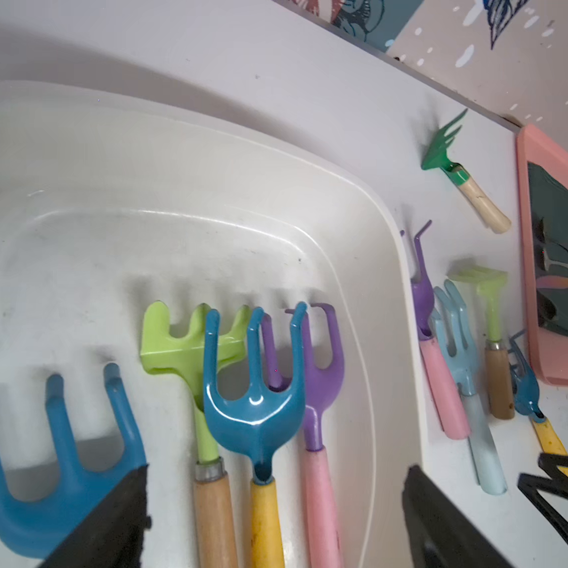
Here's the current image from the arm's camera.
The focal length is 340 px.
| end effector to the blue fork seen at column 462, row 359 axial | 24 centimetres |
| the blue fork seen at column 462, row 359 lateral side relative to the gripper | Right |
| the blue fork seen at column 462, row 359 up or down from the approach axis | Down |
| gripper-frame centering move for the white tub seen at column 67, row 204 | Left by 13 centimetres, up by 4 centimetres |
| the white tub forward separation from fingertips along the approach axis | 15 centimetres |
